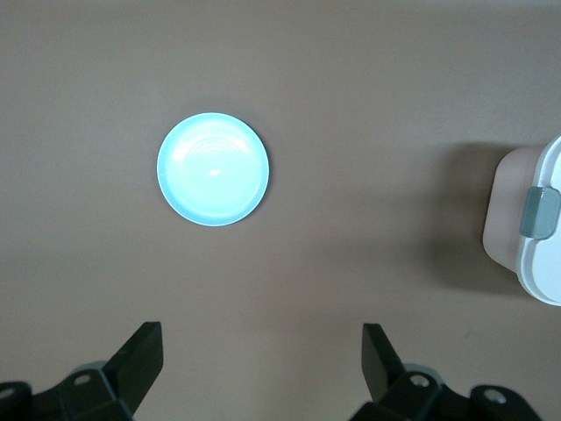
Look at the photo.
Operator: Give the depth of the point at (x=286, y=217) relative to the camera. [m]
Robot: Approximately 0.588 m
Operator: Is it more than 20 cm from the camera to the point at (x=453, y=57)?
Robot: Yep
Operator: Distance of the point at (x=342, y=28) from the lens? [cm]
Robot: Approximately 54.3 cm
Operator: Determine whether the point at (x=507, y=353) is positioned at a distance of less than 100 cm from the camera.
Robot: Yep
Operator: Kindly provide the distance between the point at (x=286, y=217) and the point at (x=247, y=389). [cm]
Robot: Approximately 33.6 cm
